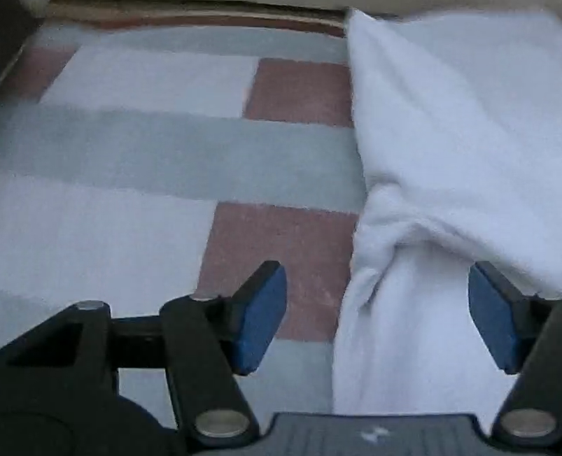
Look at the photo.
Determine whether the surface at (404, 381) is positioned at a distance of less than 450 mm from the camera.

Yes.

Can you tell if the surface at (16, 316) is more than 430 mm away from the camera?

No.

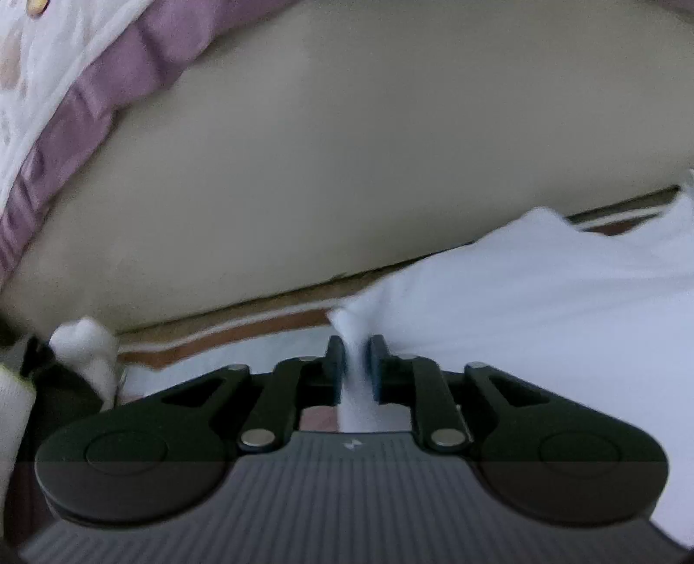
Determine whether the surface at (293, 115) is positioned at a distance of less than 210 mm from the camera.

Yes.

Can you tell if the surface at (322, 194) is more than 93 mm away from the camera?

Yes.

